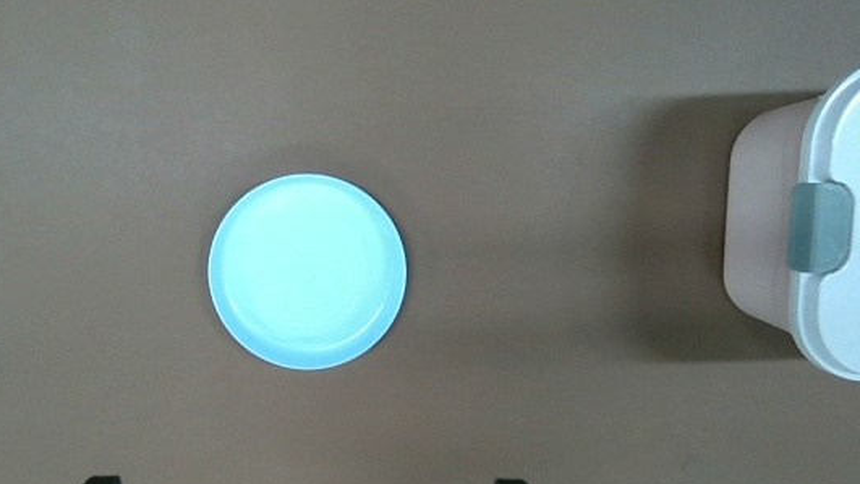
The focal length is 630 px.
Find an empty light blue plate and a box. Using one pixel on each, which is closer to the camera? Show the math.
Empty light blue plate: at (308, 272), depth ≈ 60.5 cm
Box: at (828, 208), depth ≈ 44.3 cm
Depths: 44.3 < 60.5
Closer: box
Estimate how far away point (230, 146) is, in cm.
59.0
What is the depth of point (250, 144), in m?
0.589
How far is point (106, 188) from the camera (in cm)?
59.5
